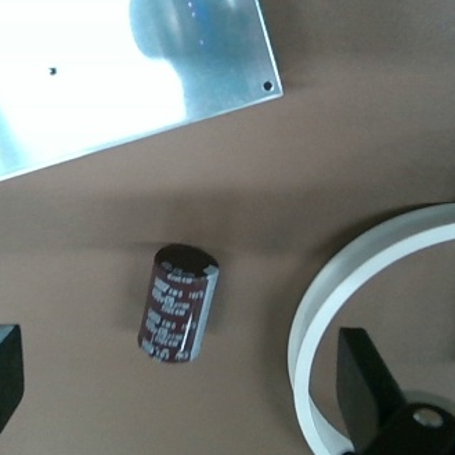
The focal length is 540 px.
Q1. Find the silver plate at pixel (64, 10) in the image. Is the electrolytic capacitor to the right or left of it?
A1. right

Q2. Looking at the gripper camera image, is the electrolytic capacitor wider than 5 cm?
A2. no

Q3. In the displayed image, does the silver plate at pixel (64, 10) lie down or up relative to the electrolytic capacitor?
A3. up

